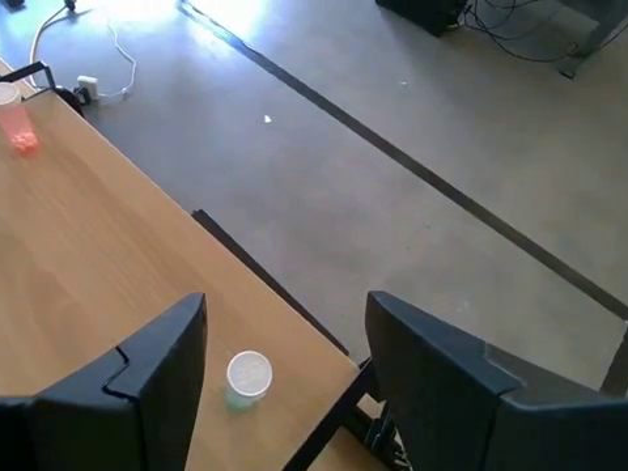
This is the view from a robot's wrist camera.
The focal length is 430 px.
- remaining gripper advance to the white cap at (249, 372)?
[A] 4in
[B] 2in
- A
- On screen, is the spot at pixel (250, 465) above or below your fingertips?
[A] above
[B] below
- B
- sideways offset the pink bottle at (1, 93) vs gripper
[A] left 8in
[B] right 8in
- A
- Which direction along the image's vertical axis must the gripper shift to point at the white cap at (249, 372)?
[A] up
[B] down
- B
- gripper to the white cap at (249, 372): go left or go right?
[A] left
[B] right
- A
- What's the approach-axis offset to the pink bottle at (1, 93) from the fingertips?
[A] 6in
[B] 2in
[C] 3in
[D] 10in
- D
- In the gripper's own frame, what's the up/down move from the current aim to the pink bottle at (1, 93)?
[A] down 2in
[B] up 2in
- B
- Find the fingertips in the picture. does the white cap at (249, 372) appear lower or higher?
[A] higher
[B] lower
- B
